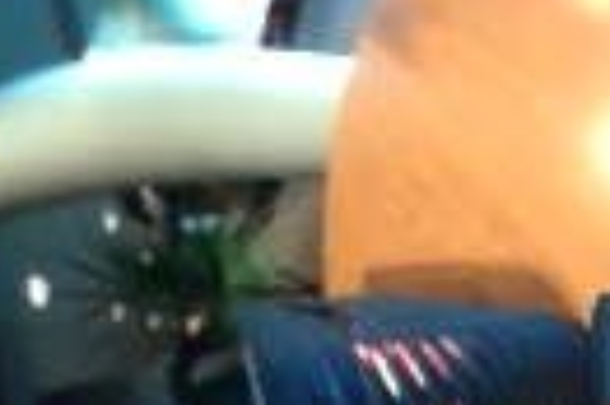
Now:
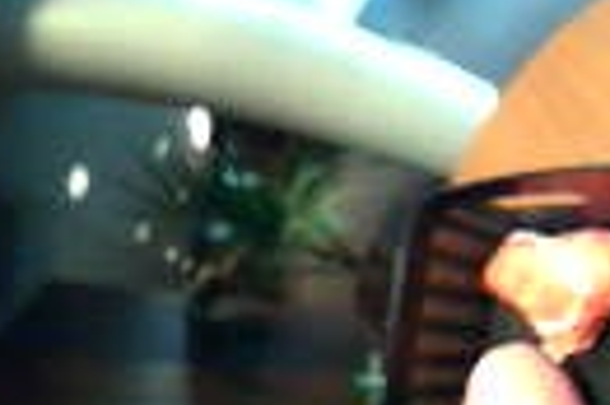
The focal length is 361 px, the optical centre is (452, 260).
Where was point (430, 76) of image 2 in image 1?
[328, 81]
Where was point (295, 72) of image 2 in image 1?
[186, 122]
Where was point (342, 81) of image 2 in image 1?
[236, 116]
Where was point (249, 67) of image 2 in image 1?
[139, 134]
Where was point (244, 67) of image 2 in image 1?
[135, 135]
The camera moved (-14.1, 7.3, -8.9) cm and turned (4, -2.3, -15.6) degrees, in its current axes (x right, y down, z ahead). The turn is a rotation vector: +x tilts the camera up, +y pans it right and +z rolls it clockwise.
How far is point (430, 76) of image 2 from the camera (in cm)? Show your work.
Match in image 1: (328, 81)
Lens distortion: too large to triangulate
Depth ~ 141.1 cm
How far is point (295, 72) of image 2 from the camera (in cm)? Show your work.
Match in image 1: (186, 122)
Lens distortion: too large to triangulate
Depth ~ 117.5 cm
